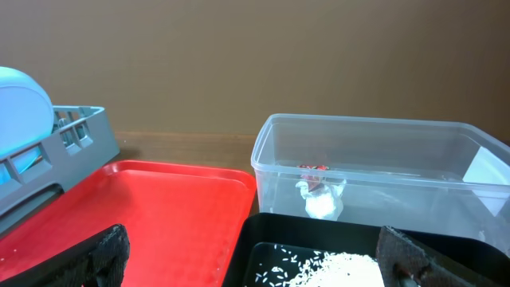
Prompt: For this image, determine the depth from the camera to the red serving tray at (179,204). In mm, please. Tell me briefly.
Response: Roughly 400 mm.

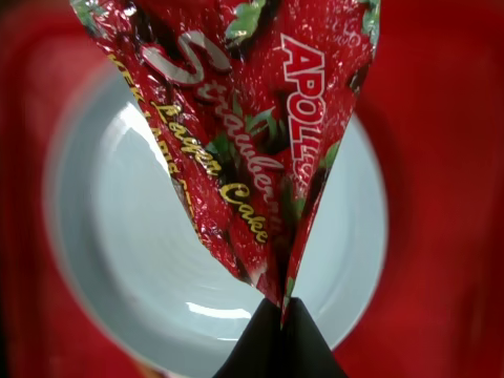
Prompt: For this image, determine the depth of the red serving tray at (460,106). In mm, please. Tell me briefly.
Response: Roughly 159 mm.

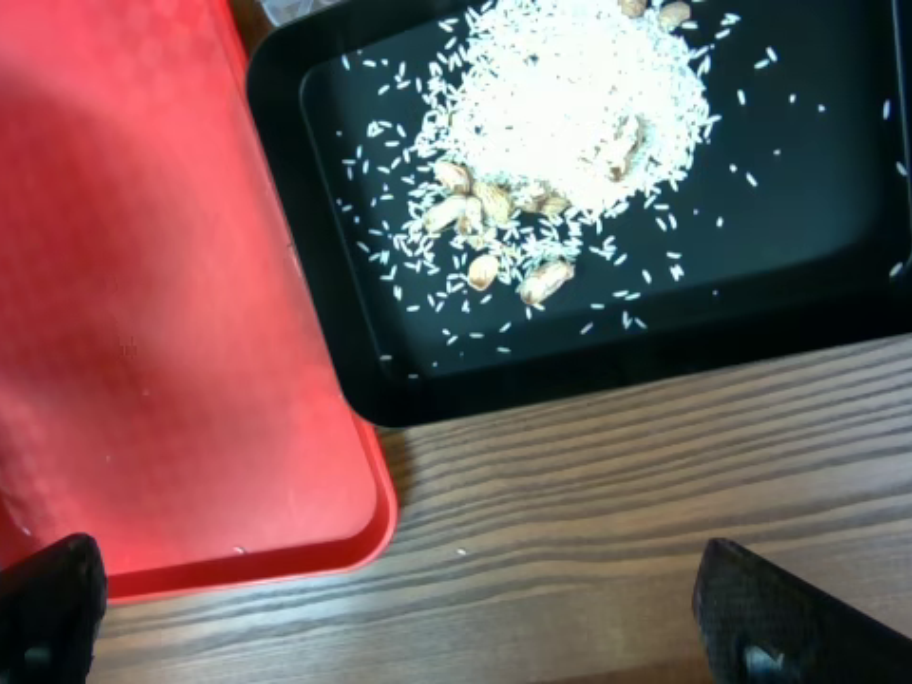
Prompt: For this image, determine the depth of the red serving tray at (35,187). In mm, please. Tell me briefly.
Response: Roughly 347 mm.

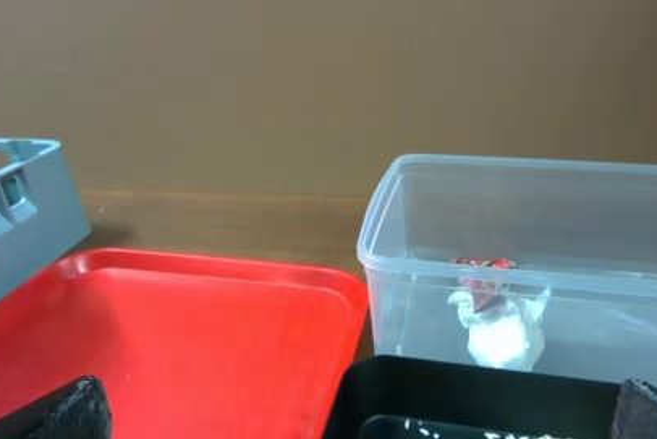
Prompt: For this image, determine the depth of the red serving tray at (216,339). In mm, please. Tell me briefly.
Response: Roughly 399 mm.

